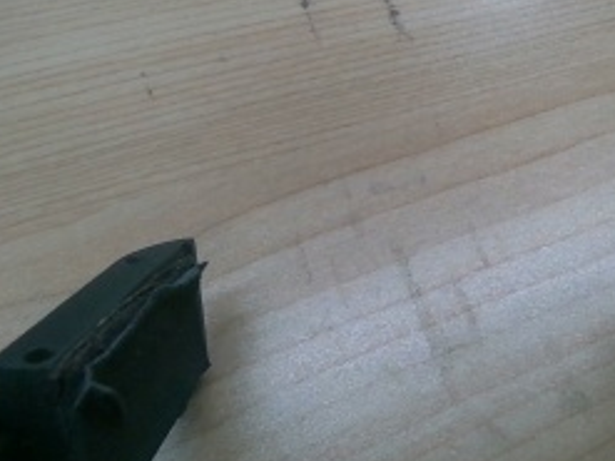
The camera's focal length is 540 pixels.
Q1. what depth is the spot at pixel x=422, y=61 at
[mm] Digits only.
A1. 132

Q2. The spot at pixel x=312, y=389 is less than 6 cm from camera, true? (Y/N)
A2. N.

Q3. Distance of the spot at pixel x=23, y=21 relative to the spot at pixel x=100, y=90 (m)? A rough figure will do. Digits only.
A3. 0.03

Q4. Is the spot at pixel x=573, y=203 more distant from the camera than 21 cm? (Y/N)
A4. N.

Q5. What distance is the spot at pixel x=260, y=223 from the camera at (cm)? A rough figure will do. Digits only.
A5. 12

